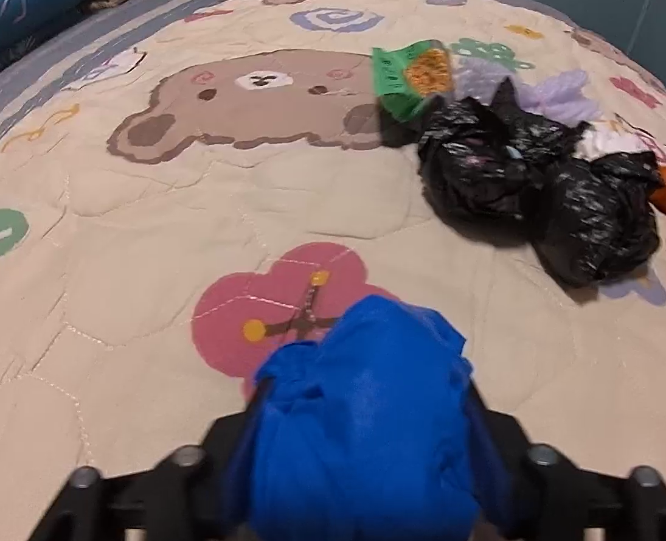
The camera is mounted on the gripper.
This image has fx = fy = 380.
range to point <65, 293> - 5.6 in
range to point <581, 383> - 4.7 in
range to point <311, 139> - 8.8 in
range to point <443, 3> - 18.1 in
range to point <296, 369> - 4.1 in
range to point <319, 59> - 12.1 in
